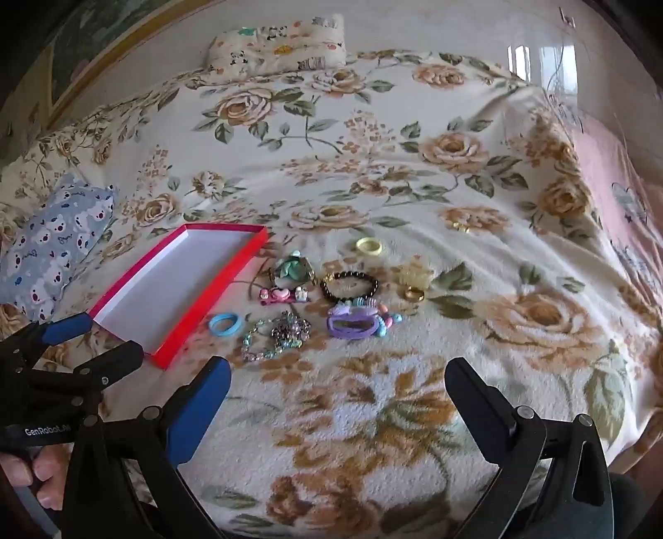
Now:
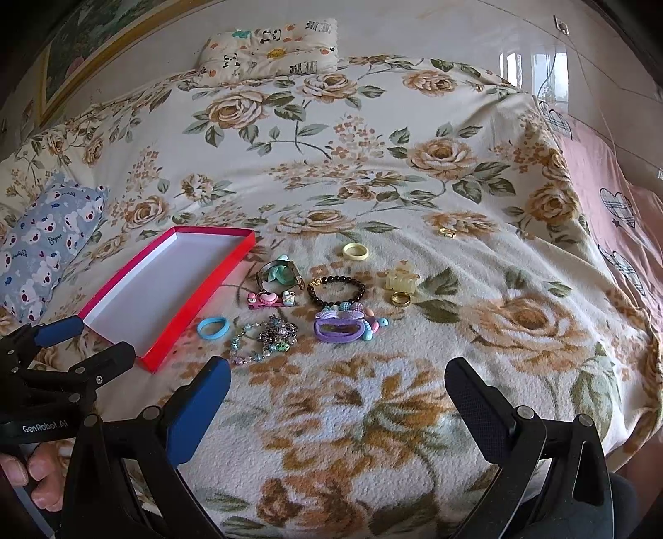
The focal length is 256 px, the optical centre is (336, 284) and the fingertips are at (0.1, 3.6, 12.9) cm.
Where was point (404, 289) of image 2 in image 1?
[417, 284]
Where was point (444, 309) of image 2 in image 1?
[457, 305]
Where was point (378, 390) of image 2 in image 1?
[391, 387]
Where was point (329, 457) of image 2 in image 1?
[341, 455]
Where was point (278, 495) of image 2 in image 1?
[288, 493]
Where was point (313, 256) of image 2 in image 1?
[326, 251]
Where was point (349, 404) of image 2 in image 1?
[362, 401]
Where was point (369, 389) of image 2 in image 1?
[383, 386]
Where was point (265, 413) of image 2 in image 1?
[277, 410]
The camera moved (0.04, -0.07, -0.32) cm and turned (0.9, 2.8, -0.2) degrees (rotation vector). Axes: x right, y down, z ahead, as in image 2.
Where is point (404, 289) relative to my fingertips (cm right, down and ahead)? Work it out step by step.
In image 1: (417, 284)
Lens distortion: small
Corrected for the turn = (417, 284) rotated by (-0.9, -2.8, 0.2) degrees = (403, 288)
Shift in x = 403 − 404 = -1 px, too small to triangulate
Depth ≈ 28.3 cm
Right of the camera ≈ 7.7 cm
Down from the camera ≈ 0.6 cm
Offset = (right, down, depth) − fingertips = (7.7, 0.6, 28.3) − (0.1, 3.6, 12.9) = (7.6, -3.0, 15.4) cm
Between the fingers? no
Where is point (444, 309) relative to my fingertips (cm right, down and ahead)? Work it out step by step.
In image 1: (457, 305)
Lens distortion: small
Corrected for the turn = (457, 305) rotated by (-0.9, -2.8, 0.2) degrees = (442, 309)
Shift in x = 442 − 444 = -2 px, too small to triangulate
Depth ≈ 25.5 cm
Right of the camera ≈ 11.5 cm
Down from the camera ≈ 2.7 cm
Offset = (right, down, depth) − fingertips = (11.5, 2.7, 25.5) − (0.1, 3.6, 12.9) = (11.4, -0.9, 12.6) cm
Between the fingers? no
